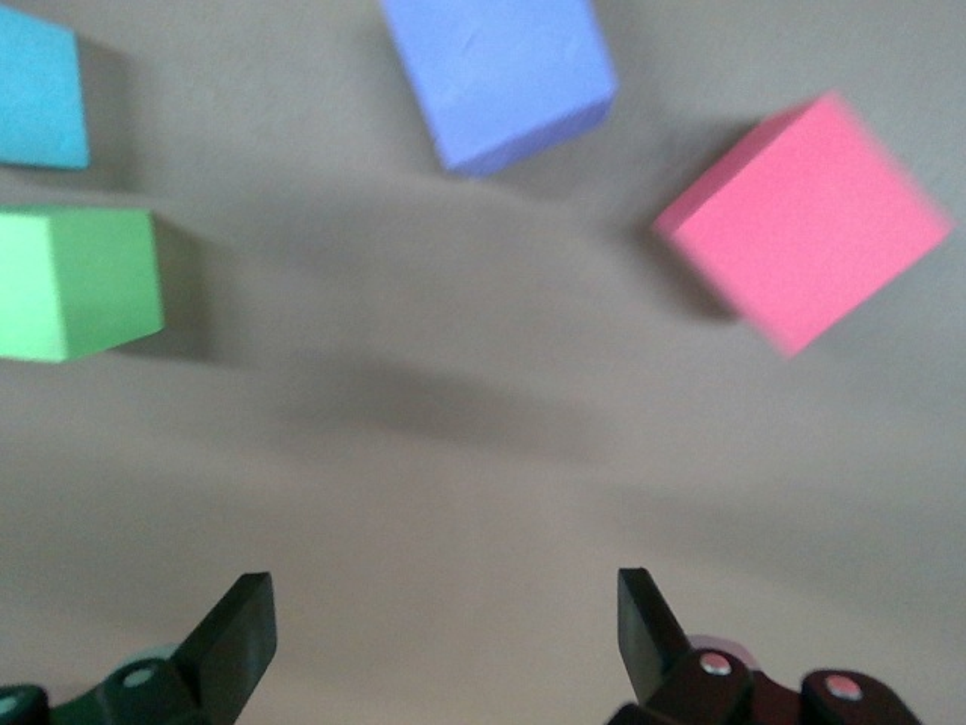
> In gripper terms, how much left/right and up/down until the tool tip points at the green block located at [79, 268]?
Left: 0.160 m, up: 0.091 m.
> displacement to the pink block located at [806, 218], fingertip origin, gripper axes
Right: 0.111 m, up: 0.103 m, forward: 0.028 m.
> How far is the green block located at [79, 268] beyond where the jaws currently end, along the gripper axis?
0.093 m.
